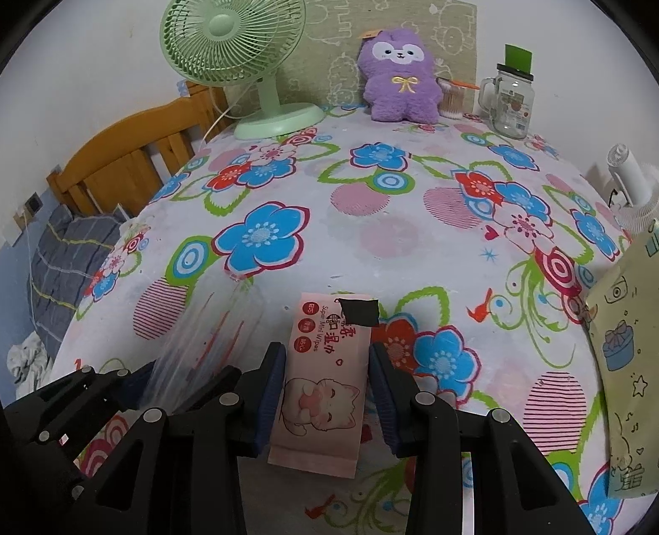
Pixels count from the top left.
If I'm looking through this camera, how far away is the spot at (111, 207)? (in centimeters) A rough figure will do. 68
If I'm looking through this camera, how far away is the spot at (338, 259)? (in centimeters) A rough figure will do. 18
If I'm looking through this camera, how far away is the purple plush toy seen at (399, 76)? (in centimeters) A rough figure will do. 33
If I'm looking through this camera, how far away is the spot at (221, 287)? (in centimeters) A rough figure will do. 18
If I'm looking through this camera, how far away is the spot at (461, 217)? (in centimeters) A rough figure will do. 20
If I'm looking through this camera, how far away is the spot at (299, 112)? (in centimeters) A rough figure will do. 40
